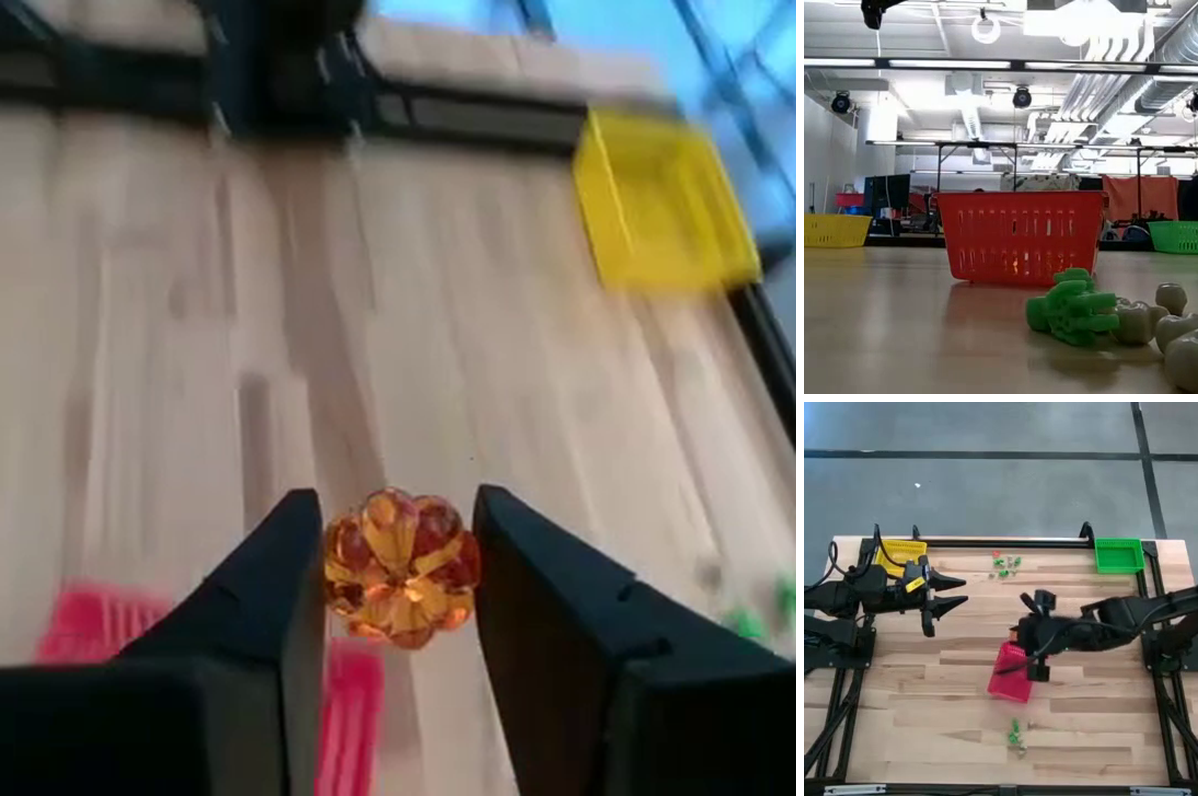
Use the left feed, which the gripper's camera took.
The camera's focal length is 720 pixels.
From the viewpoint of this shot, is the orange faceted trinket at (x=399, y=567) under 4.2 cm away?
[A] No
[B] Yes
A
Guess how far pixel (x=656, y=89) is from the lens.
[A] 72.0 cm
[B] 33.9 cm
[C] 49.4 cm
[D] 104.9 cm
A
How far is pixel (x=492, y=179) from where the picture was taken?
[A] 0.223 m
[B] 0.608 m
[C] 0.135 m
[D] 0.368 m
B
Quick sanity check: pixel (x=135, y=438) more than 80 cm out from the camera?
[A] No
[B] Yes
A
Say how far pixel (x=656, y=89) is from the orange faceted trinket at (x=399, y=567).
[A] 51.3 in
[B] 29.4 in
B
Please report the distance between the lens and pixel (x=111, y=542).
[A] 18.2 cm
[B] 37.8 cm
B
